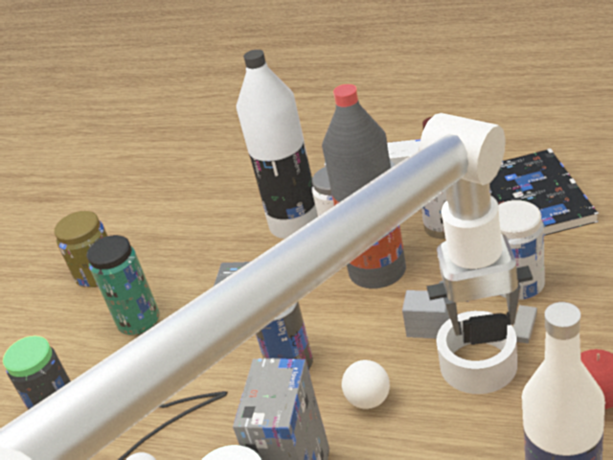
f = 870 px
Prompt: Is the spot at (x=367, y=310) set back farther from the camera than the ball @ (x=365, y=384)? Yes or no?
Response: Yes.

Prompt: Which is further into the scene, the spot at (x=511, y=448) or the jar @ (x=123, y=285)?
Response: The jar @ (x=123, y=285).

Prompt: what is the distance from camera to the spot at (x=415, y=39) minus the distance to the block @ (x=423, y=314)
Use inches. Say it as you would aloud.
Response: Twenty-eight inches.

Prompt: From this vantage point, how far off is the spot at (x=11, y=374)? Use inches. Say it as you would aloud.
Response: Forty-four inches.

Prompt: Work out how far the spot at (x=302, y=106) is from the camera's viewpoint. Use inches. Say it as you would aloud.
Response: Sixty-eight inches.

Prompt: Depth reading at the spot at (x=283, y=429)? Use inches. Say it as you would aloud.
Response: Thirty-five inches.

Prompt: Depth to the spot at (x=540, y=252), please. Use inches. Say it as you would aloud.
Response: Forty-six inches.

